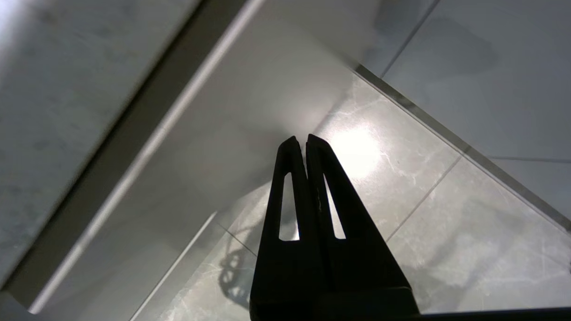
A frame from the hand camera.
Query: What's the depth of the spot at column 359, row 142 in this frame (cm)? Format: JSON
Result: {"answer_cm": 89.9}
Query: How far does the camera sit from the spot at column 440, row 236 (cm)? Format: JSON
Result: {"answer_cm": 86.5}
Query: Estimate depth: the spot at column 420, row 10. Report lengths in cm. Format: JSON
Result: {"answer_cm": 41.1}
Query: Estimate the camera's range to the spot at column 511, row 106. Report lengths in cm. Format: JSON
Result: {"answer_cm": 47.0}
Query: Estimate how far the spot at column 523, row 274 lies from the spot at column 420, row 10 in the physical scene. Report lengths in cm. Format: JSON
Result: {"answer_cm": 81.2}
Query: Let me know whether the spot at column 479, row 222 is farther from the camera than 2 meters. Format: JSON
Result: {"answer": false}
